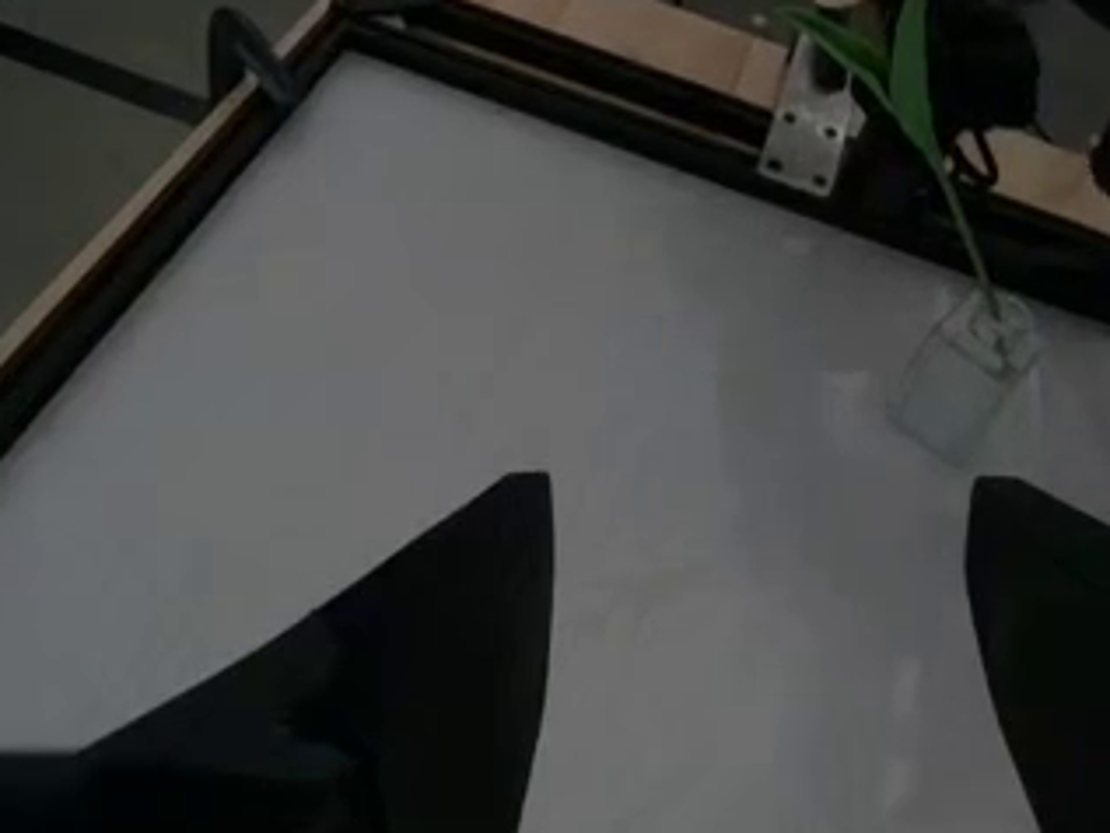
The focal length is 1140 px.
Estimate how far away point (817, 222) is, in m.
0.743
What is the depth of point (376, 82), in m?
0.728
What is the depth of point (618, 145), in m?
0.742
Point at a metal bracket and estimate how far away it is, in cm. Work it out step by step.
Position in the image: (821, 117)
Endpoints: (778, 107), (859, 130)
Apparent size = √((859 - 778)² + (130 - 107)²) = 84 px
Real size ≈ 5.7 cm
Depth = focal length × real size / apparent size = 1140 × 5.7 / 84 = 77.4 cm
